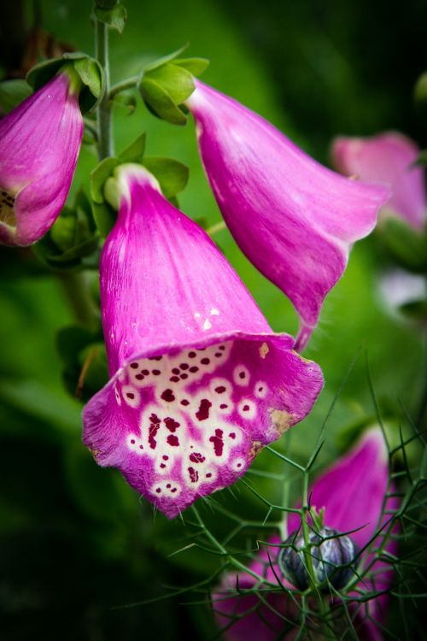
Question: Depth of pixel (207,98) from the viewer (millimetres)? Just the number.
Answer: 178

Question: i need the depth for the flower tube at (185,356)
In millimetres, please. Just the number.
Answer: 171

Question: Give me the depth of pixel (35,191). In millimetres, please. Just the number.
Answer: 162

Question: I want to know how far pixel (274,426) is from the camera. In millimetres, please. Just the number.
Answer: 163

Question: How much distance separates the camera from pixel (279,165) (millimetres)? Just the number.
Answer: 177

